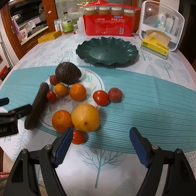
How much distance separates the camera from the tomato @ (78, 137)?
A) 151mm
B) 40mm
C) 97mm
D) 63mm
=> A) 151mm
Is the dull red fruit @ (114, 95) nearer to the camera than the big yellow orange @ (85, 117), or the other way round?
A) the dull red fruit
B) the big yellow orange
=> B) the big yellow orange
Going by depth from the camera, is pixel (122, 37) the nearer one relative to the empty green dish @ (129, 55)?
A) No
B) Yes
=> A) No
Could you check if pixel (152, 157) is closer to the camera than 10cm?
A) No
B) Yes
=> B) Yes
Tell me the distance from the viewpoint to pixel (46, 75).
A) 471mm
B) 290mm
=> B) 290mm
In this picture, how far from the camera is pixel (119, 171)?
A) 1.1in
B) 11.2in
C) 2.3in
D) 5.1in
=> D) 5.1in
